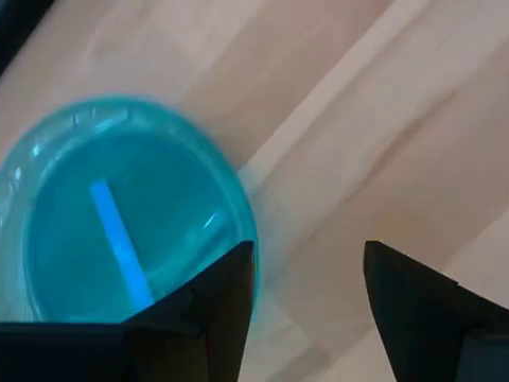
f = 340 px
Question: 4 centimetres forward along the gripper axis — would that still leave it short of the translucent blue plate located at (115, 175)?
(A) No (B) Yes
Answer: B

Question: Which way is the translucent blue plate from the fingertips, left or right, and how far?
(A) 10 centimetres to the left (B) 10 centimetres to the right
Answer: A

